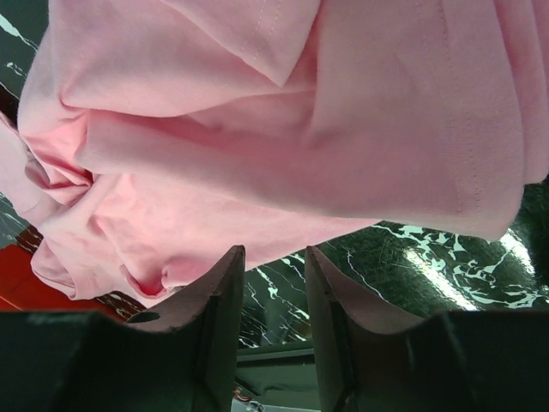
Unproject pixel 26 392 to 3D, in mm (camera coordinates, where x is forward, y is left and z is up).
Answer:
(30, 23, -16)

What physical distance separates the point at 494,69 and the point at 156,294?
0.335m

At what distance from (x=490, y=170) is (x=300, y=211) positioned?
0.247ft

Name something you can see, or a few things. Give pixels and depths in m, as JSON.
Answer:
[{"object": "pink cloth", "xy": [283, 129], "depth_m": 0.170}]

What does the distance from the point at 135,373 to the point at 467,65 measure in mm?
127

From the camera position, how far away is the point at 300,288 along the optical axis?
11.57 inches

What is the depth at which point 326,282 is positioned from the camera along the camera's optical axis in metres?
0.101

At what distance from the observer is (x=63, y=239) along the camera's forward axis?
34.1cm

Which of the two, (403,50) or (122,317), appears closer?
(403,50)

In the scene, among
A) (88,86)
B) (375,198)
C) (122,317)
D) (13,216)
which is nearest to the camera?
(375,198)

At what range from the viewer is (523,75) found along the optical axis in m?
0.108

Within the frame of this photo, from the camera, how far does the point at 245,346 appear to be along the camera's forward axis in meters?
0.458

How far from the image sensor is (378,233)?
0.691ft

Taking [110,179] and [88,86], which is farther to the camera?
[110,179]

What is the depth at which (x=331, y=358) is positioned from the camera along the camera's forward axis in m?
0.082

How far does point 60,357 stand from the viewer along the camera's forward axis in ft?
0.104

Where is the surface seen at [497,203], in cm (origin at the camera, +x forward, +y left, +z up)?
(12.4, -8.2, 0.2)

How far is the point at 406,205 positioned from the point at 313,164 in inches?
1.89
